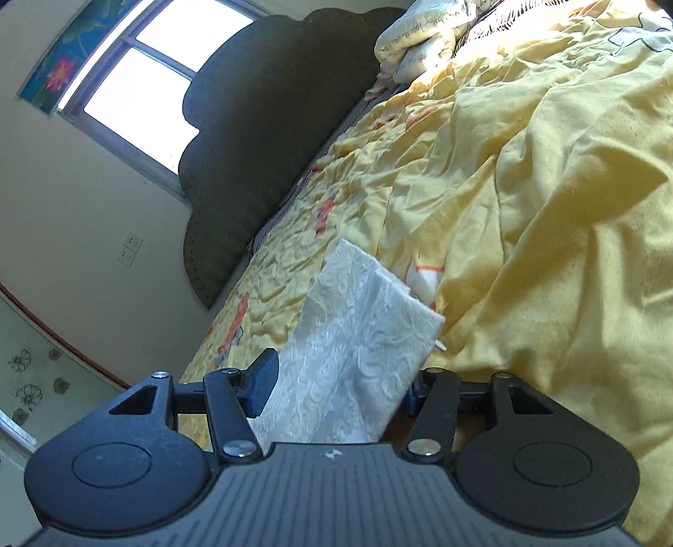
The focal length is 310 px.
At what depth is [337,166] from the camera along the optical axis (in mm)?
520

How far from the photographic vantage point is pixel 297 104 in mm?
1396

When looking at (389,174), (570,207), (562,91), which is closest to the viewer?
(570,207)

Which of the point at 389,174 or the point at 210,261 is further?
the point at 210,261

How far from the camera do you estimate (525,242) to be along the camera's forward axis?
103mm

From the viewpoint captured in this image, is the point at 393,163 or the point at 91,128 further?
the point at 91,128

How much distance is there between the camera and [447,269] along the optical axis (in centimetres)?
14.6

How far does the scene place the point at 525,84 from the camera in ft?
0.499

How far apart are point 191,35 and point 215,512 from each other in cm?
201.3

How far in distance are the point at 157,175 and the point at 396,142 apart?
1500mm

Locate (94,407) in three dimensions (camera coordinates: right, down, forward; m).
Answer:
(-1.260, 0.659, 1.197)

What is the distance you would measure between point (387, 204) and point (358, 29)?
1745mm

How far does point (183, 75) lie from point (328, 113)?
2.743 ft

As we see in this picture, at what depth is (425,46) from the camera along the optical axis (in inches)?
21.70

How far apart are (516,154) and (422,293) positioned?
3.58 inches

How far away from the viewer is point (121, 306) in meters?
1.440

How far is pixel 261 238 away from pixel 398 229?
1.104 m

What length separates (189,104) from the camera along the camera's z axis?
1.268m

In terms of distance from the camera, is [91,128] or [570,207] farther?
[91,128]

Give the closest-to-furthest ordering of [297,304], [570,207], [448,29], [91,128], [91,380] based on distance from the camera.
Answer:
[570,207], [297,304], [448,29], [91,128], [91,380]

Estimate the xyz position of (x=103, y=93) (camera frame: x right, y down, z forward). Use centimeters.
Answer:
(-129.7, -106.2, 116.6)

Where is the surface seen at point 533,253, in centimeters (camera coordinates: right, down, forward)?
(7.5, -1.1, 10.1)

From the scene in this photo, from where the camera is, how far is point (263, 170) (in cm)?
144.3
